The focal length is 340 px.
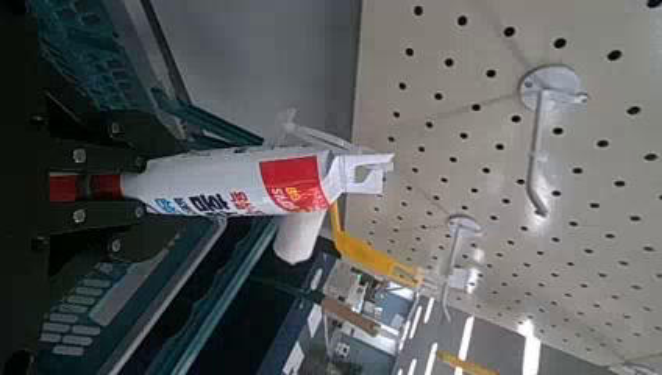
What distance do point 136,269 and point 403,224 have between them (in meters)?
0.291

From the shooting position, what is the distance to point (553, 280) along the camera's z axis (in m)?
0.364

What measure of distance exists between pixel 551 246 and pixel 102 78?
16.39 inches

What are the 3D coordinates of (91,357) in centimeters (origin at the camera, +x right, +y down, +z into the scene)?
(-20.8, 14.2, 28.9)

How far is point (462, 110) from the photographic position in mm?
257

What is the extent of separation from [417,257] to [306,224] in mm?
181

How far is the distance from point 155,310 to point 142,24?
0.249 meters

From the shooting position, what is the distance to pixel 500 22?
0.666ft

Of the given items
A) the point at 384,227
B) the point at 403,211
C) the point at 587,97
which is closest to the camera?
the point at 587,97

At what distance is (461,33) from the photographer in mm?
217

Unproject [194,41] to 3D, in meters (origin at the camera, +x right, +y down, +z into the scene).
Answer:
(-0.154, -0.167, 0.373)

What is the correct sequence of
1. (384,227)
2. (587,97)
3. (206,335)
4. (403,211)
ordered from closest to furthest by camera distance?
1. (206,335)
2. (587,97)
3. (403,211)
4. (384,227)

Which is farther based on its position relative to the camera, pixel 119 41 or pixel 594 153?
pixel 594 153

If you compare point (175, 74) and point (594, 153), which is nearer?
point (594, 153)

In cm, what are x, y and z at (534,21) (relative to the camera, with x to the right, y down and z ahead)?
(11.7, -9.9, 19.4)

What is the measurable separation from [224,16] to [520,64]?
0.890 ft

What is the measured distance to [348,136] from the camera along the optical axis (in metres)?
0.378

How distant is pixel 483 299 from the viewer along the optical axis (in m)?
0.458

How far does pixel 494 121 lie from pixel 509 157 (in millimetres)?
37

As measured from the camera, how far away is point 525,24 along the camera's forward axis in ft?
0.649

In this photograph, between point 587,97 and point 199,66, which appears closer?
point 587,97

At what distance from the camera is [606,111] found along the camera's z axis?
0.214 meters

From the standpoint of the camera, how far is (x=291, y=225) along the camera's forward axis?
1.127 feet
